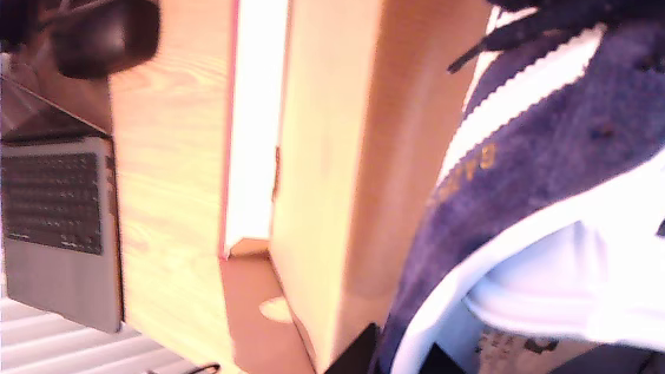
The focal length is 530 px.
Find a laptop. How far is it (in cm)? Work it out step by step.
Location: (59, 208)
Edge pixels: (53, 103), (65, 316)
Apparent size = √((65 − 53)² + (316 − 103)²) = 213 px
Real size ≈ 28.7 cm
Depth = focal length × real size / apparent size = 530 × 28.7 / 213 = 71.4 cm
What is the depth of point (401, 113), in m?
0.27
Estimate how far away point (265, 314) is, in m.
0.36
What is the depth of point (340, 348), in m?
0.29
